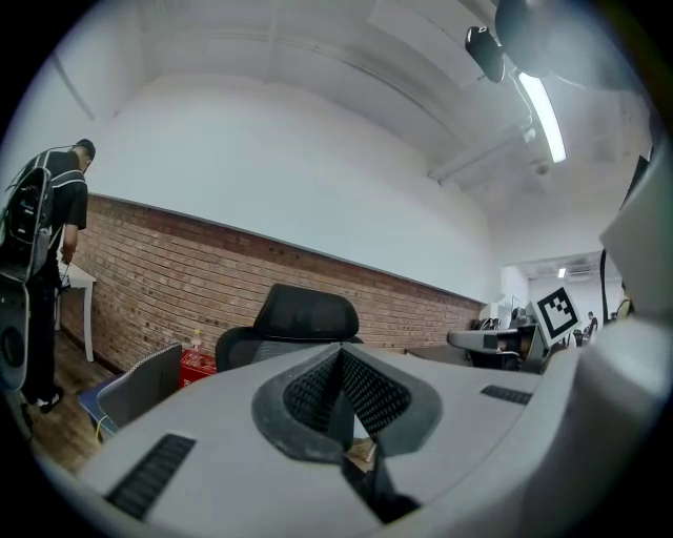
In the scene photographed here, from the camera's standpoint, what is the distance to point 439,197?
5.228 ft

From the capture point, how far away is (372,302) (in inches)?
50.78

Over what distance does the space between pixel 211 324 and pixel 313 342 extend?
848mm

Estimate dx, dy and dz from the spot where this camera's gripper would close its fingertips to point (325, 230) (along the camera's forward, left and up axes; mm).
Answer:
(958, 74, 309)

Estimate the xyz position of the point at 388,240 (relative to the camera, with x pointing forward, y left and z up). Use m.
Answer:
(1.252, -0.437, 0.228)

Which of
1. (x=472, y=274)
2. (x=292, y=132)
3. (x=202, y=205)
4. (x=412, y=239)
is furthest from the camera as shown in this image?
(x=472, y=274)

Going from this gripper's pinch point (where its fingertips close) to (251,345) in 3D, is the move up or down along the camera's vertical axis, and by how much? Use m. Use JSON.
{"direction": "down", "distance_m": 0.159}

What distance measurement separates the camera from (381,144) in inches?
52.63

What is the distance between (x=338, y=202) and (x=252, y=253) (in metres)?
0.70

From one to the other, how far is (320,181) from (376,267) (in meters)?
0.78

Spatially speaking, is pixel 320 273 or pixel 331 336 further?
pixel 320 273

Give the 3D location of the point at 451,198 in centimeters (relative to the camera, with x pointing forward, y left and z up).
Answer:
(170.6, -152.1, 91.5)

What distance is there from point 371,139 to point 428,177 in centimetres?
80.6

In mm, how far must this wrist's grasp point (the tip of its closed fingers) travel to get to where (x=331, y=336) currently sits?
443

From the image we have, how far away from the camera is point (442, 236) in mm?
1535

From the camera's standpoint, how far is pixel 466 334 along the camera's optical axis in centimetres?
17.0

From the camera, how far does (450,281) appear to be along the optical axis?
1538 millimetres

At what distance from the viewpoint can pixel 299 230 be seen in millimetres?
1005

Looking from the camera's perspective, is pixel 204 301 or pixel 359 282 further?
pixel 359 282

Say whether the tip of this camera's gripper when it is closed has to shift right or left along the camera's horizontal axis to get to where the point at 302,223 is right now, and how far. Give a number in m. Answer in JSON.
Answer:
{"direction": "left", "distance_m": 0.224}

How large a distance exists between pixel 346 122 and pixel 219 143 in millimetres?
1146

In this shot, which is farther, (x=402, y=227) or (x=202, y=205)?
(x=402, y=227)

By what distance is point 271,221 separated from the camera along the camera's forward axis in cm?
94.6

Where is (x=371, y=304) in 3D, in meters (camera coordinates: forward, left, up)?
(1.284, -0.304, -0.304)

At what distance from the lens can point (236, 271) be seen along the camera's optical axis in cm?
95.9

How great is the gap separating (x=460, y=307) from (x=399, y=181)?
176.4 cm

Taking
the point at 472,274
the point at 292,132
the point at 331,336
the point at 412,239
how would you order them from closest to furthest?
the point at 331,336, the point at 292,132, the point at 412,239, the point at 472,274
